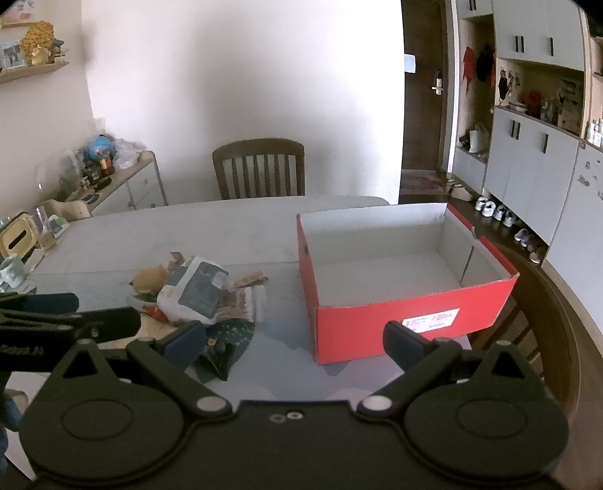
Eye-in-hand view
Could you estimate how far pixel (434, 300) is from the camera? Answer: 27.7 cm from the camera.
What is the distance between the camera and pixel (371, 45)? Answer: Maybe 92.3 cm.
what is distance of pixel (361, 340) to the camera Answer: 30.0 cm or so.
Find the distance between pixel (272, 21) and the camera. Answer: Depth: 87.0 cm.
